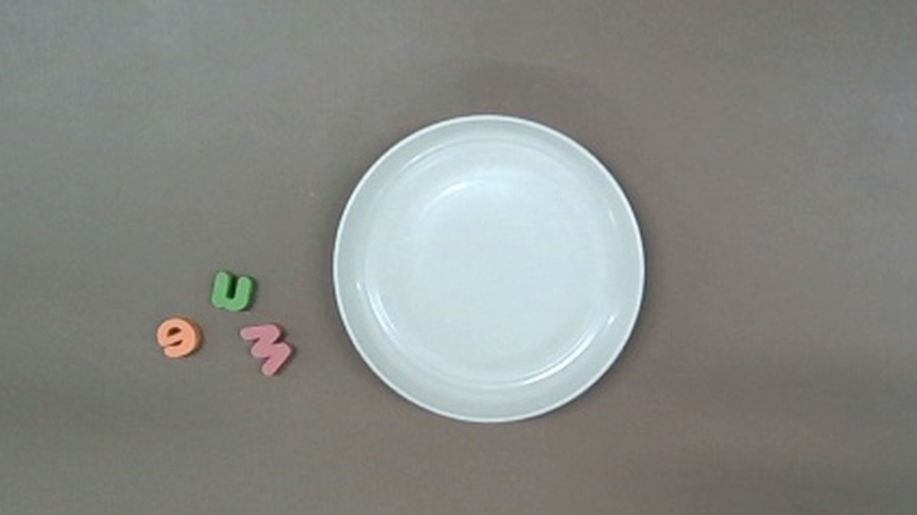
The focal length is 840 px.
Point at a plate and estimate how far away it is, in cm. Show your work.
Position in the image: (487, 241)
Endpoints: (334, 268), (643, 268)
Span in the image = 643 - 334 = 309 px
Physical span ≈ 19.7 cm
Depth = focal length × physical span / span in the image = 840 × 19.7 / 309 = 53.6 cm
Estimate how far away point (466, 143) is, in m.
0.534
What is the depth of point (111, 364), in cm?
56.3
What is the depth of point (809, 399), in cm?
57.8
